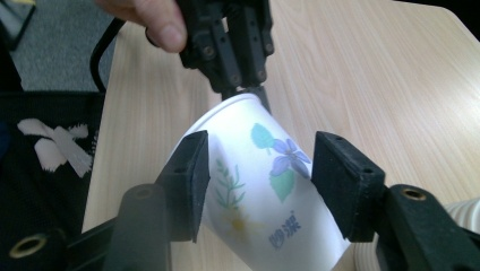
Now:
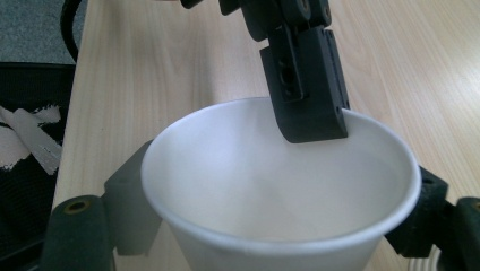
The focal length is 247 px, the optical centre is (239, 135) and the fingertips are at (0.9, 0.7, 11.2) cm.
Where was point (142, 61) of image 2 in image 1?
[153, 89]
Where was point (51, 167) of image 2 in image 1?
[81, 171]
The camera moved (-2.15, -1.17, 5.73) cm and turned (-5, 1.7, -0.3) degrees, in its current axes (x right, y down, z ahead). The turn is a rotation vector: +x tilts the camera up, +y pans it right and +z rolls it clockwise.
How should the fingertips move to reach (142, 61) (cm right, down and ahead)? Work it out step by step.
In image 1: (153, 89)
Lens distortion: small
With the camera's turn undone = (153, 89) rotated by (5, -1.7, 0.3) degrees = (143, 65)
Parallax in y = 65 - 61 = 4 px, too small to triangulate
Estimated depth ≈ 19.4 cm
Right of the camera = (x - centre x) · depth / focal length = (142 - 239) · 19.4 / 247 = -7.6 cm
Down from the camera = (y - centre y) · depth / focal length = (61 - 135) · 19.4 / 247 = -5.8 cm
From the fingertips = (right, down, depth) - fingertips = (-7.6, -5.8, 19.4) - (0.9, 0.7, 11.2) = (-8.5, -6.5, 8.2) cm
Between the fingers? no
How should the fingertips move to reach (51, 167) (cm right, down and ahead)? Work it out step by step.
In image 1: (81, 171)
Lens distortion: small
With the camera's turn undone = (81, 171) rotated by (5, -1.7, 0.3) degrees = (72, 149)
Parallax in x = 72 - 51 = 21 px
Pixels from centre = 72 - 239 = -167 px
Depth = (focal length · move right - pixels from centre · move ahead) / parallax = (247 · (-2.15) - (-167) · 5.73) / 21 = (-531.05 - (-956.91)) / 21 = 425.86 / 21 = 20.3 cm
Right of the camera ≈ -15.6 cm
Down from the camera ≈ 2.7 cm
From the fingertips = (right, down, depth) - fingertips = (-15.6, 2.7, 20.3) - (0.9, 0.7, 11.2) = (-16.5, 2.0, 9.1) cm
Between the fingers? no
